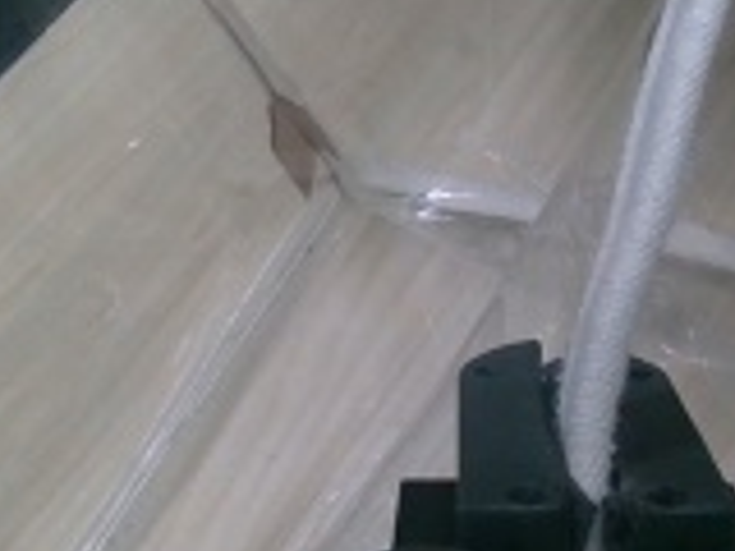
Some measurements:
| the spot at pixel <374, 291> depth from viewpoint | 32 cm |
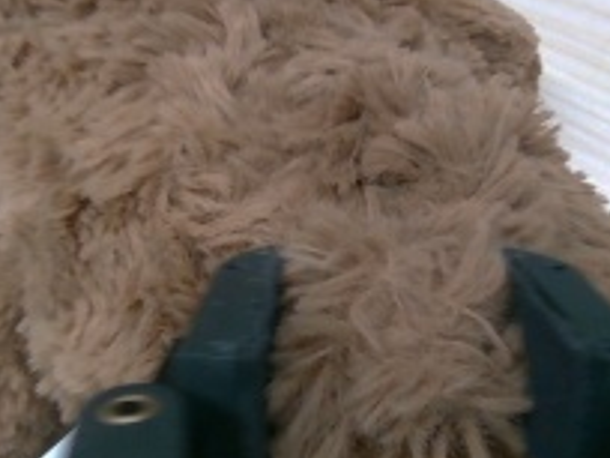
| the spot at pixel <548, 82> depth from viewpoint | 25 cm |
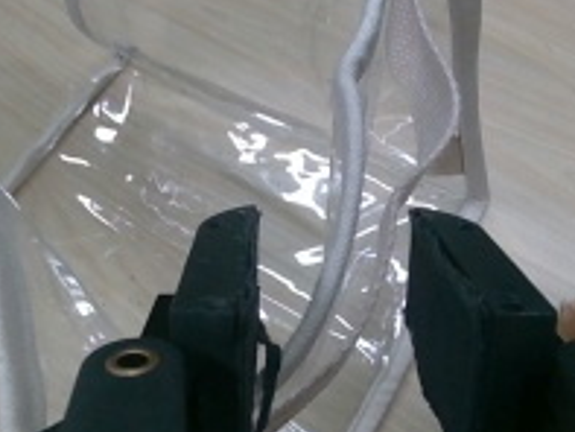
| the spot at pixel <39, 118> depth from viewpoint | 39 cm |
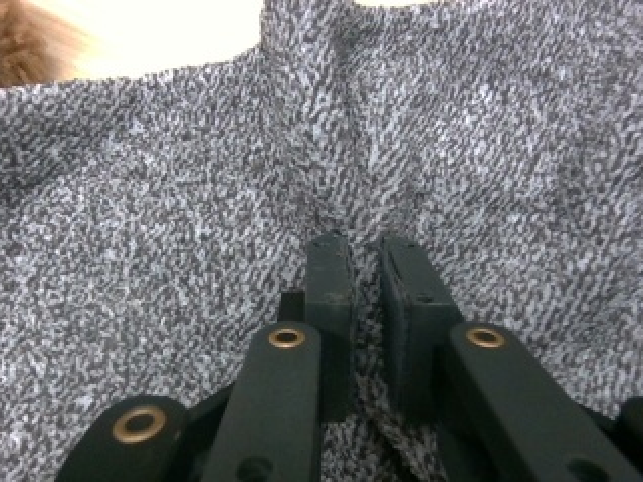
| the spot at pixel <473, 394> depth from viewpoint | 6 cm |
